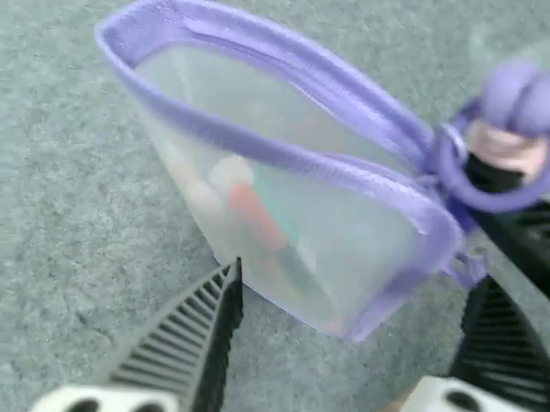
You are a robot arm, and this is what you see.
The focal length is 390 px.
Query: From the camera, how far is point <23, 375>? Measure in cm. Answer in JSON.
Result: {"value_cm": 25.5}
Query: Work out whether point <145, 238> or point <518, 340> is the more distant one. Answer in JSON.
Result: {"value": "point <145, 238>"}
Query: For this image, determine the depth of point <122, 161>. Measure in cm. Answer in JSON.
Result: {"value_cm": 32.1}
Query: Tell me how far into the scene point <11, 348> sits, measured from the camera. Measure in cm. Answer in JSON.
Result: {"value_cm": 25.9}
